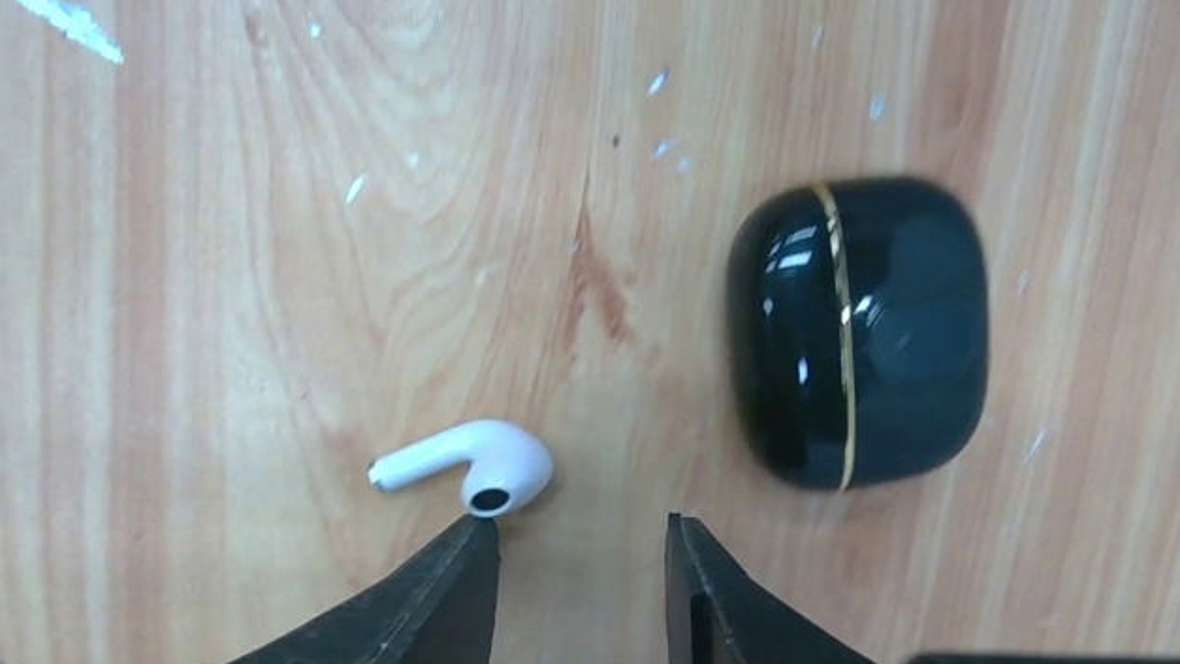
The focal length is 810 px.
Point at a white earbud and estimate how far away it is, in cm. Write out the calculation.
Location: (505, 456)
Endpoints: (369, 468), (552, 468)
Size in pixels = 552 - 369 = 183 px
Actual size ≈ 3.3 cm
Distance = focal length * actual size / size in pixels = 810 * 3.3 / 183 = 14.6 cm
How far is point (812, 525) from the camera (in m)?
0.162
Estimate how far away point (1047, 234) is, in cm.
15.5
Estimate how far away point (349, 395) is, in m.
0.143
